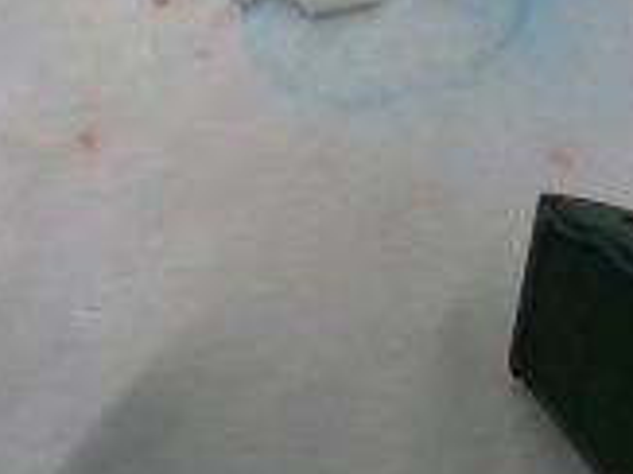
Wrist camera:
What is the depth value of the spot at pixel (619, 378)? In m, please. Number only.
0.084
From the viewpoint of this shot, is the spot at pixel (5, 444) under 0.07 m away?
No
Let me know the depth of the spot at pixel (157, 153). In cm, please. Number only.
13.0
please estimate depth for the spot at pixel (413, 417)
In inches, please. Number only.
4.2
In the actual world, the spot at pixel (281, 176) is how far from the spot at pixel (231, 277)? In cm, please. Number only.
1.8
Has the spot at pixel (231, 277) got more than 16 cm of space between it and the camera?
No
